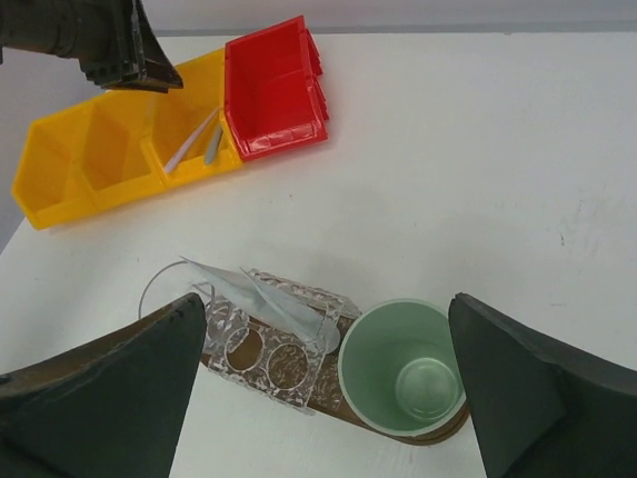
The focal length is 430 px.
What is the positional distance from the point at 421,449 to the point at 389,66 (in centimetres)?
49.3

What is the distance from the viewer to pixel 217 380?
19.05 inches

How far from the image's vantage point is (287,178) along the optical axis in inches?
22.98

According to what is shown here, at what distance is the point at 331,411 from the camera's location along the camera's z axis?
40.1 centimetres

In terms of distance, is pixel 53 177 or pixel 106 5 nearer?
pixel 106 5

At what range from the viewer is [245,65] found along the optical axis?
2.076 ft

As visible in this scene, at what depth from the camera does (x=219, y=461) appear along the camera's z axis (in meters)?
0.44

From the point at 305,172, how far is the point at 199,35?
0.45 m

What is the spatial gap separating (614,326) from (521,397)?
0.36m

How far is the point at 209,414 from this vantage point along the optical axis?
1.539 ft

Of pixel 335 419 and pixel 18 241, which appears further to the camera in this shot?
pixel 18 241

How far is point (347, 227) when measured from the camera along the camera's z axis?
0.52m

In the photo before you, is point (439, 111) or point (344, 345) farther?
point (439, 111)

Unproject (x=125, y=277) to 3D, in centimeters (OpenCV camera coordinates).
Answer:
(-26.8, 5.3, 60.4)

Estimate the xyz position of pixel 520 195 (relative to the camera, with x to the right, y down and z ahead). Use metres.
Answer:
(0.218, -0.047, 0.459)

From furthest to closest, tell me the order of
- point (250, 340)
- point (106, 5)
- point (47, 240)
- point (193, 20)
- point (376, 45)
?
1. point (193, 20)
2. point (47, 240)
3. point (376, 45)
4. point (106, 5)
5. point (250, 340)

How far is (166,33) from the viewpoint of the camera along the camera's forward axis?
34.51 inches

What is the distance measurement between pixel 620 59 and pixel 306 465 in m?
0.57

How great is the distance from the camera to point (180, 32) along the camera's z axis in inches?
33.94

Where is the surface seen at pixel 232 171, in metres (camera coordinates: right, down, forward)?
(-0.122, -0.096, 0.624)

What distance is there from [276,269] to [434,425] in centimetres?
30.7

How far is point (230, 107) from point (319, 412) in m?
0.39

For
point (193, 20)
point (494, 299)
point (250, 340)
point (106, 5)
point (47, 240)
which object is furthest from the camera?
point (193, 20)
